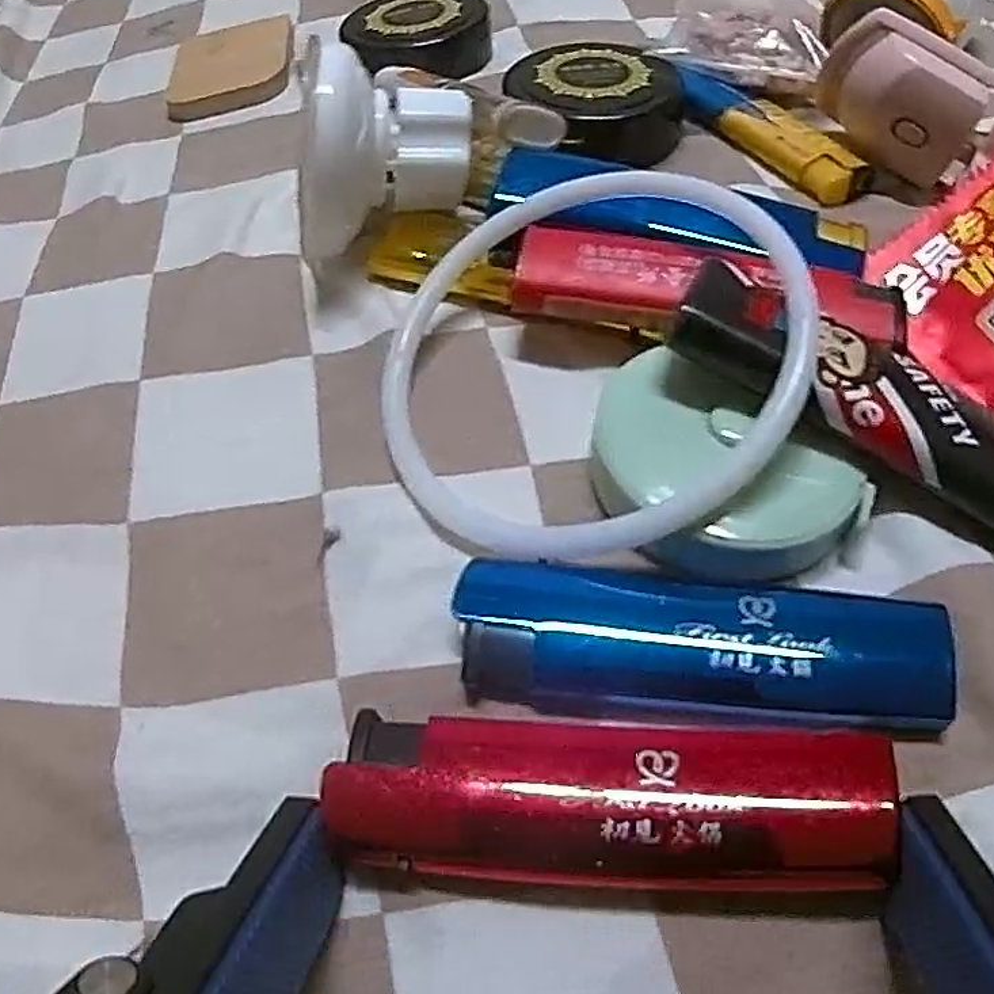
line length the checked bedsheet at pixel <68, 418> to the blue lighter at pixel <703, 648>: 5.6 inches
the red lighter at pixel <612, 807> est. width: 0.9 inches
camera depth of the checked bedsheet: 6.0 inches
